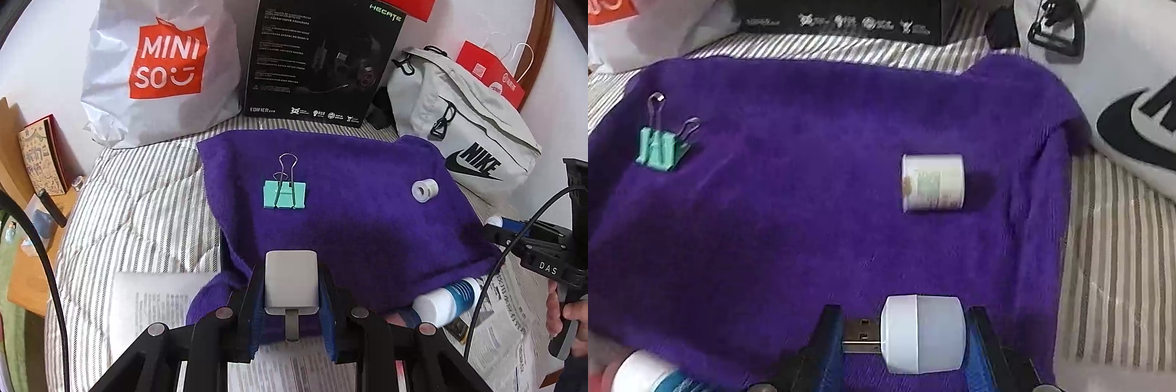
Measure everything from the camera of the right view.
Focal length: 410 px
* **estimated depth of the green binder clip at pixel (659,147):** 25.3 centimeters
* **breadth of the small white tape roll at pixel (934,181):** 3.3 centimeters
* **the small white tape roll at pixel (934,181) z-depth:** 20.6 centimeters
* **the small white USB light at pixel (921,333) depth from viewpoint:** 10.6 centimeters
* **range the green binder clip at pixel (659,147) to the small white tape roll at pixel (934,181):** 20.1 centimeters
